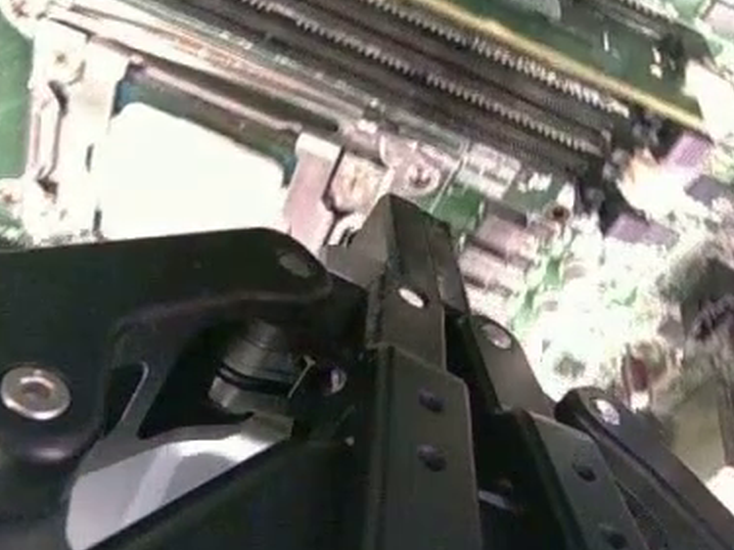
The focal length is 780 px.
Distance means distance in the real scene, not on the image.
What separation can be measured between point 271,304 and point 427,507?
0.038m

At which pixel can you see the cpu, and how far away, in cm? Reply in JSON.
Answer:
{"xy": [186, 179], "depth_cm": 18.1}

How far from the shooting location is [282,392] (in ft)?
0.361

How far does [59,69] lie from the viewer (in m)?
0.170

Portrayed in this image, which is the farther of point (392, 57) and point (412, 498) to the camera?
point (392, 57)

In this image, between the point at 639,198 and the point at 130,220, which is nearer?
the point at 639,198

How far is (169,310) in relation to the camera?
3.53 inches

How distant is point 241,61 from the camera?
0.165m

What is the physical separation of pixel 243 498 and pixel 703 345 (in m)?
0.154

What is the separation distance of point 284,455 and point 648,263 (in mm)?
126

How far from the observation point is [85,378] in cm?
7.4

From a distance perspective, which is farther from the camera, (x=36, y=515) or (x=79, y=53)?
(x=79, y=53)

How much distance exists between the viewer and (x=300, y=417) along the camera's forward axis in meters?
0.109

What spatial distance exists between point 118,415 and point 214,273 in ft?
0.070

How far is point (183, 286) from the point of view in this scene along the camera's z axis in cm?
9.4

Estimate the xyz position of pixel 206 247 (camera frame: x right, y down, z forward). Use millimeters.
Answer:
(-22, -4, 104)

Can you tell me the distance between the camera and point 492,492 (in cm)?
9.6

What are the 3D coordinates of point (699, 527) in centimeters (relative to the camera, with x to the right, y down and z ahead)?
(4.3, 3.3, 10.0)
